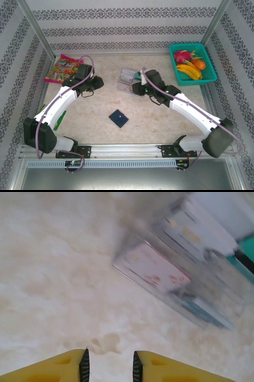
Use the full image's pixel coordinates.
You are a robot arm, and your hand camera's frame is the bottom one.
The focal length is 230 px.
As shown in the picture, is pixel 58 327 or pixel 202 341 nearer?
pixel 58 327

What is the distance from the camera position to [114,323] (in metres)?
0.30

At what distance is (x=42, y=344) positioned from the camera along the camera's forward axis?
0.844 ft

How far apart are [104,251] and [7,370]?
17.5cm

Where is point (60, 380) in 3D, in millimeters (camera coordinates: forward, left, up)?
(67, 20, -27)

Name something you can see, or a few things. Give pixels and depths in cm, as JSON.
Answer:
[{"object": "white card", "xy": [222, 204], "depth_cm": 25.3}]

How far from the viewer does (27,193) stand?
0.25 m

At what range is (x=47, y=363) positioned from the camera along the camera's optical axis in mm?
76

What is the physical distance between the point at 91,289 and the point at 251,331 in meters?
0.34

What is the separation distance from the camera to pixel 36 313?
254 millimetres

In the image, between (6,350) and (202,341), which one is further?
(202,341)

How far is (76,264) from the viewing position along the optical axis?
280 mm

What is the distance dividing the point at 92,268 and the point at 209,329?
22.8cm

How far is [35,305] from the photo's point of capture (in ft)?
0.83

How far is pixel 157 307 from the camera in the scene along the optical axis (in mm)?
342

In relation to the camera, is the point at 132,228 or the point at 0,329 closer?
the point at 0,329

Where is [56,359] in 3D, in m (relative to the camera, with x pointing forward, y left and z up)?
(0.081, 0.025, -0.025)

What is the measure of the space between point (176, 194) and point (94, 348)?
26.4cm
